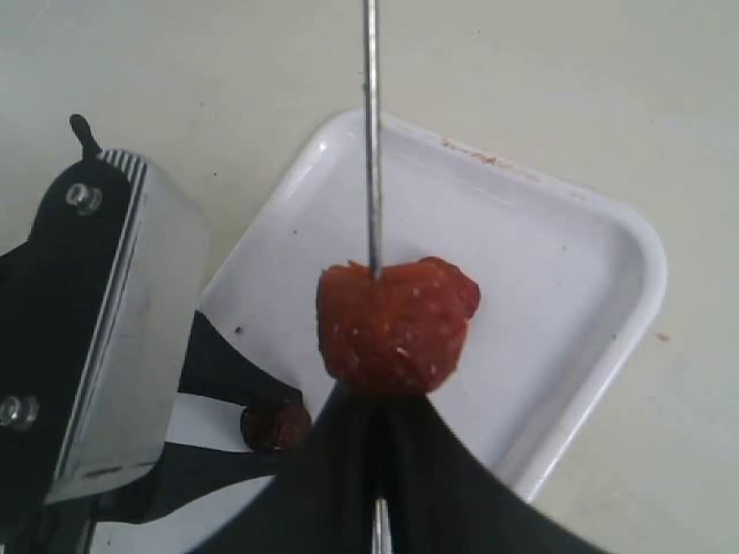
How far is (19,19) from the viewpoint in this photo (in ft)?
2.372

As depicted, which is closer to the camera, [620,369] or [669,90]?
[620,369]

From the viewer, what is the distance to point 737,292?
0.596ft

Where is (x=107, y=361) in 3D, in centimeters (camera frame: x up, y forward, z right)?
(-2.1, 11.2, -5.1)

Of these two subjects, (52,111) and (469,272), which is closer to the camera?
(469,272)

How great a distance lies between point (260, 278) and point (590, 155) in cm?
17.1

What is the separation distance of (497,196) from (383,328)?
0.520ft

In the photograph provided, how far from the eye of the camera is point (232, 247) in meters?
0.328

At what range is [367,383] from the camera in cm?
9.9

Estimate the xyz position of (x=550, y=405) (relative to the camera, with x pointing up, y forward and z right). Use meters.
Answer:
(-0.052, 0.197, 0.063)

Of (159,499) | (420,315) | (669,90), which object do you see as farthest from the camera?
(669,90)

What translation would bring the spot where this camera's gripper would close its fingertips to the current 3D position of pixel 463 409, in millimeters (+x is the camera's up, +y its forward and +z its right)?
(-24, 93, 34)

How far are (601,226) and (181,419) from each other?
21.9 centimetres

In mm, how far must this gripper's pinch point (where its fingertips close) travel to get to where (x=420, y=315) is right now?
31

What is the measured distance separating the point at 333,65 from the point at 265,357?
17.9 centimetres

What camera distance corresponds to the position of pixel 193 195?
1.210 feet

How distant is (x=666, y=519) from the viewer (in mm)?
169

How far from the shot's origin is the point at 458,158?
0.259 meters

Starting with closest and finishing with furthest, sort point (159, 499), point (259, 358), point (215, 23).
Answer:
point (159, 499) < point (259, 358) < point (215, 23)

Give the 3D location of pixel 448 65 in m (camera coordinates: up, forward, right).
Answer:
(0.097, 0.291, 0.041)

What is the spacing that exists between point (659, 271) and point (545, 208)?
0.166 feet

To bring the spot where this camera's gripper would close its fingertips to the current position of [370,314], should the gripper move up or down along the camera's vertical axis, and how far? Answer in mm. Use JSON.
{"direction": "up", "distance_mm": 23}

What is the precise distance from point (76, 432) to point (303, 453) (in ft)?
0.166

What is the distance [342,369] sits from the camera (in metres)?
0.101

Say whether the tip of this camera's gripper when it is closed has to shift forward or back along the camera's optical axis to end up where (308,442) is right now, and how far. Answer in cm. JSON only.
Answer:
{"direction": "back", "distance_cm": 3.2}

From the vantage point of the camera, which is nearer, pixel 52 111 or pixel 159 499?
pixel 159 499

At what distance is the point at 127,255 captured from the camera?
0.115 m
